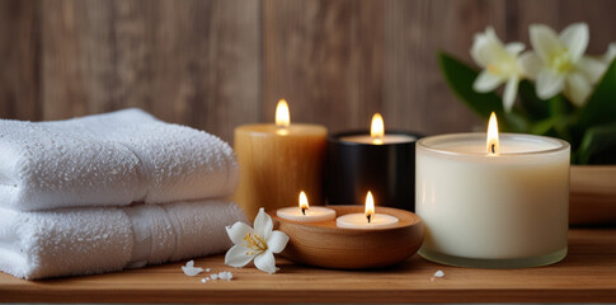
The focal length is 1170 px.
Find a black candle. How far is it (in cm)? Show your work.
Location: (371, 169)
Edge pixels: (325, 168), (414, 169)
Size in pixels = √((414 − 325)² + (169 − 168)²) = 89 px
Real size ≈ 6.5 cm
Distance from the camera = focal length × real size / size in pixels = 1170 × 6.5 / 89 = 85.4 cm
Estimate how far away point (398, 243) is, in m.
0.754
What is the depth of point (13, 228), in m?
0.733
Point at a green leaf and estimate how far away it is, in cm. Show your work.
Location: (475, 98)
Edge pixels: (438, 59), (525, 131)
Size in pixels = √((525 − 438)² + (131 − 59)²) = 113 px
Real size ≈ 10.1 cm
Distance from the camera = focal length × real size / size in pixels = 1170 × 10.1 / 113 = 104.6 cm
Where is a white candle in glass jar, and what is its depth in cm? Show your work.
Location: (493, 200)
Edge pixels: (415, 191), (568, 209)
Size in pixels = √((568 − 415)² + (209 − 191)²) = 154 px
Real size ≈ 10.1 cm
Distance from the camera = focal length × real size / size in pixels = 1170 × 10.1 / 154 = 76.7 cm
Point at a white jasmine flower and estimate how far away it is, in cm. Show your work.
Location: (497, 65)
Edge pixels: (485, 29), (509, 109)
Size in pixels = √((509 − 485)² + (109 − 29)²) = 84 px
Real size ≈ 7.3 cm
Distance from the camera = focal length × real size / size in pixels = 1170 × 7.3 / 84 = 101.7 cm
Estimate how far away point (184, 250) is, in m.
0.794
